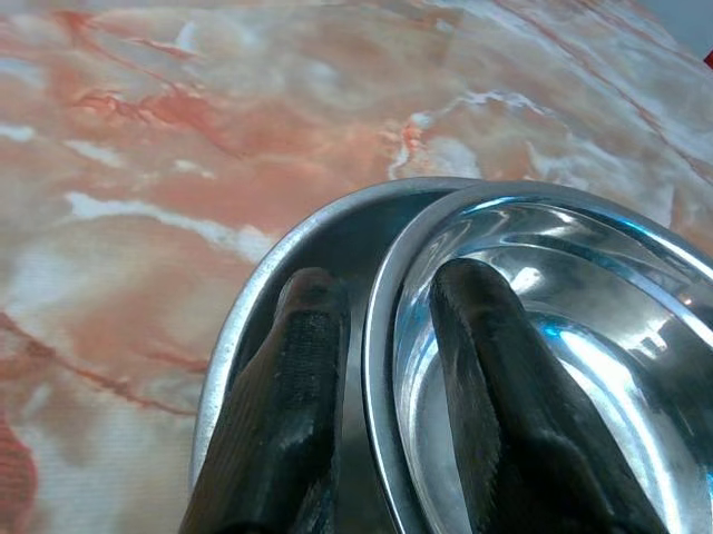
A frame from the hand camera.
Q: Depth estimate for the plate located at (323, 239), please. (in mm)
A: Its depth is about 153 mm.
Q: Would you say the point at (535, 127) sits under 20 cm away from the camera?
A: No
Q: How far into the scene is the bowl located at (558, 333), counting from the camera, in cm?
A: Around 16.5 cm.
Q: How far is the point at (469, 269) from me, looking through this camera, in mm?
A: The depth is 97 mm.
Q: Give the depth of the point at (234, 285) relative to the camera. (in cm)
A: Depth: 15.0 cm.
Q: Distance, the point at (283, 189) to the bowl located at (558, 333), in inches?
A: It comes to 4.7 in.
